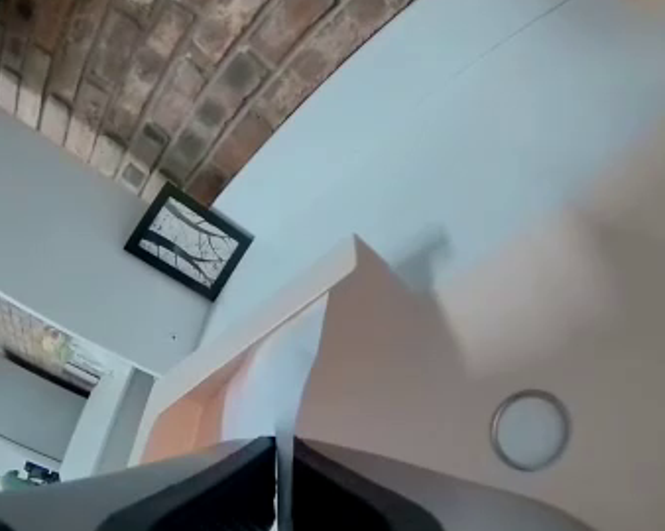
Comparing the spot at pixel (18, 321) and the spot at pixel (136, 81), the more distant object is the spot at pixel (18, 321).
Comparing the spot at pixel (386, 268) and the spot at pixel (46, 341), the more distant object is the spot at pixel (46, 341).
Comparing the spot at pixel (542, 366) and the spot at pixel (490, 274), the more distant object is the spot at pixel (490, 274).
The image puts the spot at pixel (351, 238) at a depth of 5.3 inches.
The spot at pixel (46, 341) and the spot at pixel (136, 81) are 31.9 inches apart.
